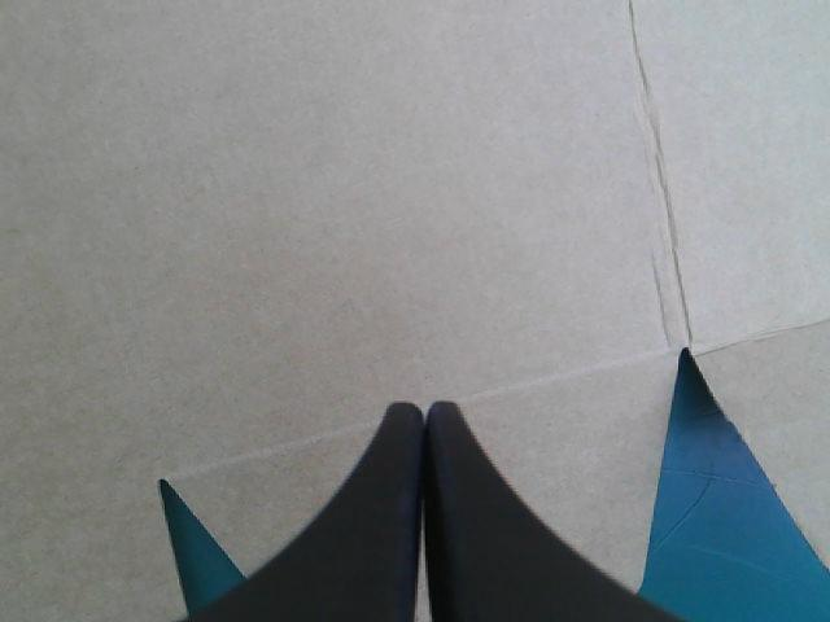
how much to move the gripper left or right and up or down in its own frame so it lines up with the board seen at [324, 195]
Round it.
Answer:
left 3 cm, then up 3 cm
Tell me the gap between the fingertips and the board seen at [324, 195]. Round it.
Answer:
roughly 11 cm
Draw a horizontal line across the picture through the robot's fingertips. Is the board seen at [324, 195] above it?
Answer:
yes
